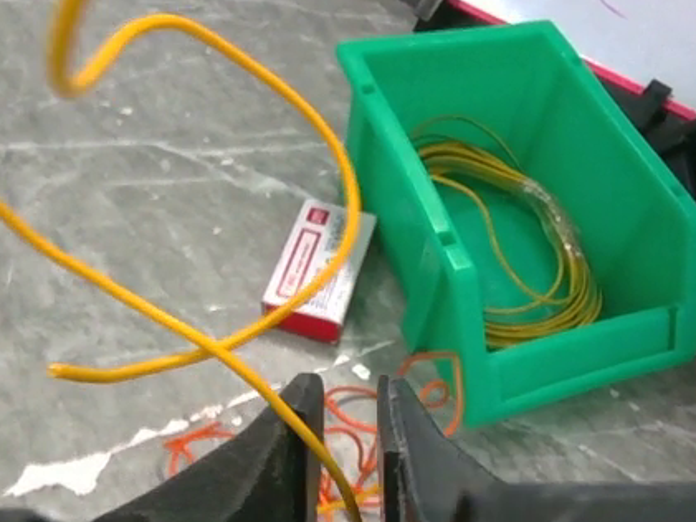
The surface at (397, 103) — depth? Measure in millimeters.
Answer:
About 371 millimeters.
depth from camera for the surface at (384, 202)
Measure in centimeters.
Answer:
Its depth is about 34.3 centimeters.
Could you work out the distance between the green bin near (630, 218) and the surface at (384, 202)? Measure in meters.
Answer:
approx 0.116 meters
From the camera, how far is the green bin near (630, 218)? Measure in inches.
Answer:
I'd estimate 13.1 inches.
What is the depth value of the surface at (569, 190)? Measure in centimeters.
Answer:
Depth: 37.0 centimeters.
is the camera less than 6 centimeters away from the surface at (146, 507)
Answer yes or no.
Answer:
no
